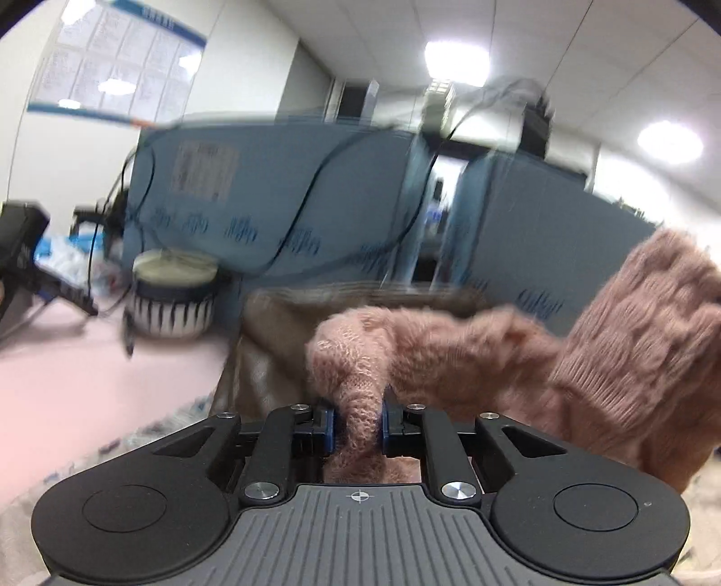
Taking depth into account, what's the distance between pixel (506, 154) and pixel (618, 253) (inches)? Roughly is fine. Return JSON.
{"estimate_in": 6}
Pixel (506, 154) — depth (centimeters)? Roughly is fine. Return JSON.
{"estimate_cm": 28}
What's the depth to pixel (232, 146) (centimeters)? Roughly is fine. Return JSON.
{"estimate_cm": 37}
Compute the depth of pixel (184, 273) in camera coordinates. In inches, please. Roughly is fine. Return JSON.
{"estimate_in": 14}
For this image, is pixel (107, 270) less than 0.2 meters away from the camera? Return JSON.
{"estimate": false}
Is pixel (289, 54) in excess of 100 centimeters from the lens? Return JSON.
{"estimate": true}
